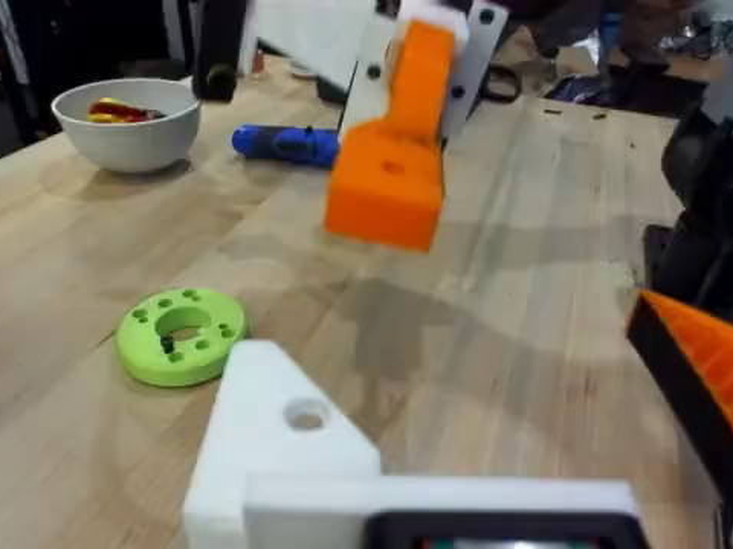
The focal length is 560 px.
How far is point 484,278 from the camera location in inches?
19.34

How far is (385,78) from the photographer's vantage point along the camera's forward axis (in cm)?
28.0

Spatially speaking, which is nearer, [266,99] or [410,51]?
[410,51]

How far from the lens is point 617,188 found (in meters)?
0.65

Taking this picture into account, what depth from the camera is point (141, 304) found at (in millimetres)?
410

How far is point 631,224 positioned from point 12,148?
3.02m

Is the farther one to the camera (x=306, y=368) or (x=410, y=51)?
(x=306, y=368)

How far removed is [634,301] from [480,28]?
0.995 ft

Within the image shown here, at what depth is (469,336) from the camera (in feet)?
1.40

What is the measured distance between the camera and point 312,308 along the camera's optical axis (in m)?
0.45

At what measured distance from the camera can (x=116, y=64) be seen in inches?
111.93

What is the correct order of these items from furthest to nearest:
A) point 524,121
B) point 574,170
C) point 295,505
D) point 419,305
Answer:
point 524,121, point 574,170, point 419,305, point 295,505

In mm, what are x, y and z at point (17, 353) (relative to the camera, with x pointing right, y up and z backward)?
(-245, -55, -394)

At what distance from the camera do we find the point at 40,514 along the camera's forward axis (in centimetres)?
29.7

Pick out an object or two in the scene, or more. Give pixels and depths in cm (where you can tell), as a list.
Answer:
- white bowl (129, 124)
- blue screwdriver (286, 145): 64.4 cm
- holder (292, 435): 12.7 cm

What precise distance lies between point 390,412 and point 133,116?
1.506ft

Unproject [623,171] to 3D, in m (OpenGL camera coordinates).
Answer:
(0.322, 0.129, -0.690)

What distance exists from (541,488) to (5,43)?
307.1 centimetres
